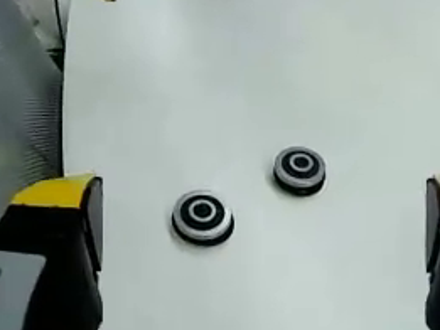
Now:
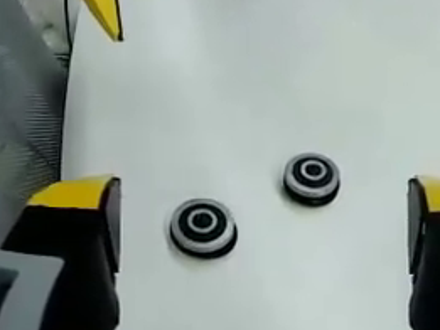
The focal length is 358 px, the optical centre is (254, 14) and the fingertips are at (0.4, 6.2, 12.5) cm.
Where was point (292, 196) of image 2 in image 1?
[282, 186]
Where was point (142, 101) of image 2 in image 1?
[134, 97]
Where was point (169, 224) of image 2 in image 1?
[171, 214]
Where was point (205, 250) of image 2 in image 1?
[205, 238]
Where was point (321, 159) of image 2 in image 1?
[308, 152]
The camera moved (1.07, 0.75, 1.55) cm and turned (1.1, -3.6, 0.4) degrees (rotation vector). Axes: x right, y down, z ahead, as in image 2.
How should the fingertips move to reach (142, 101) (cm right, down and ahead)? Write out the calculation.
In image 1: (134, 97)
Lens distortion: too large to triangulate
Depth by eye ≈ 32.9 cm
Right of the camera ≈ -11.0 cm
Down from the camera ≈ 8.5 cm
From the fingertips = (right, down, depth) − fingertips = (-11.0, 8.5, 32.9) − (0.4, 6.2, 12.5) = (-11.4, 2.3, 20.4) cm
Would closing now pinch that exact spot? no
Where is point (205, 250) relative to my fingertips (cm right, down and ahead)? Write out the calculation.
In image 1: (205, 238)
Lens distortion: large, but it has little effect on this depth
With the camera's turn undone = (205, 238) rotated by (-1.1, 3.6, -0.4) degrees = (229, 246)
Shift in x = 229 − 205 = 24 px
Pixels from centre = 229 − 254 = -25 px
Depth = (focal length × move right − pixels from centre × move ahead) ÷ shift = (358 × 1.07 − (-25) × 1.55) ÷ 24 = (383.06 − (-38.75)) ÷ 24 = 421.81 ÷ 24 = 17.6 cm
Right of the camera ≈ -2.9 cm
Down from the camera ≈ 13.9 cm
From the fingertips = (right, down, depth) − fingertips = (-2.9, 13.9, 17.6) − (0.4, 6.2, 12.5) = (-3.3, 7.7, 5.1) cm
Would closing now pinch that exact spot? no
